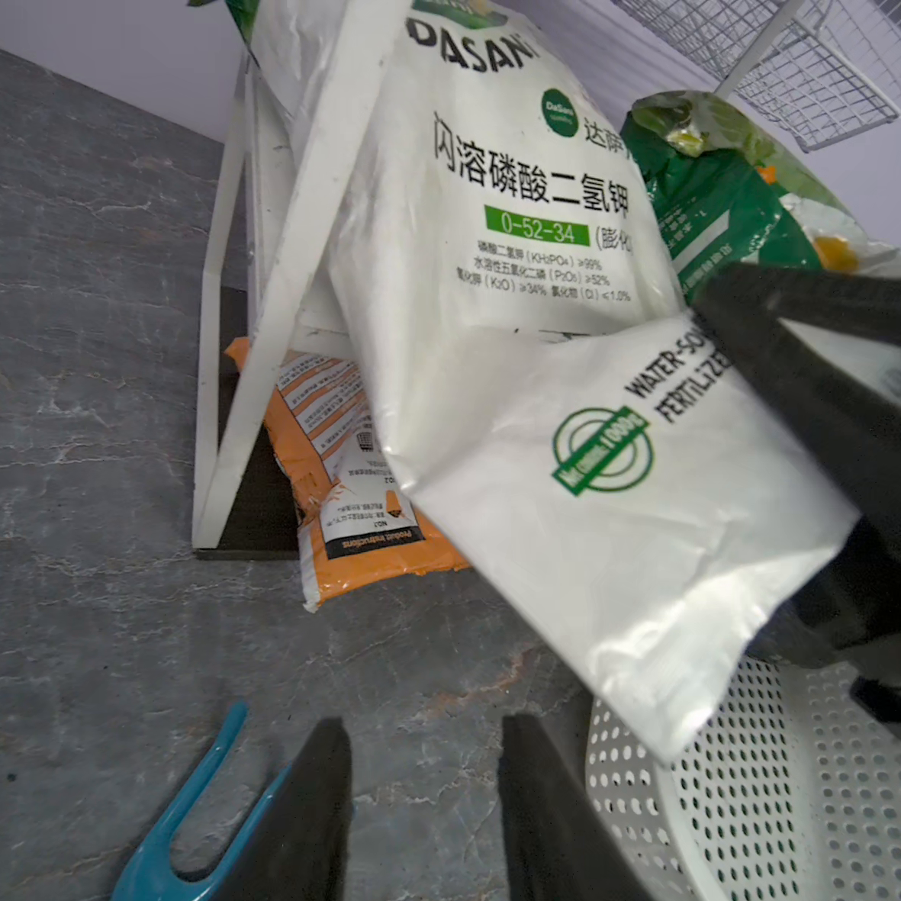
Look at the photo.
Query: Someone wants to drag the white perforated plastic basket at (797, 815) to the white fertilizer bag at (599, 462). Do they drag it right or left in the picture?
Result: left
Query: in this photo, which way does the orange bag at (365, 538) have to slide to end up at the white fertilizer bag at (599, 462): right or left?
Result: right
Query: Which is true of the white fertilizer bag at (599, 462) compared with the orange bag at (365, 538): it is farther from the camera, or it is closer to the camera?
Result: closer
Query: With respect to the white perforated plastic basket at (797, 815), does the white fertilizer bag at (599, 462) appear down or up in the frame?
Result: up
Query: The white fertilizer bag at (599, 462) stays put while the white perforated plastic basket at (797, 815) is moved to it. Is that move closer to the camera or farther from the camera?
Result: closer
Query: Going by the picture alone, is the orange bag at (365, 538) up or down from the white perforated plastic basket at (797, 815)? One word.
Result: up
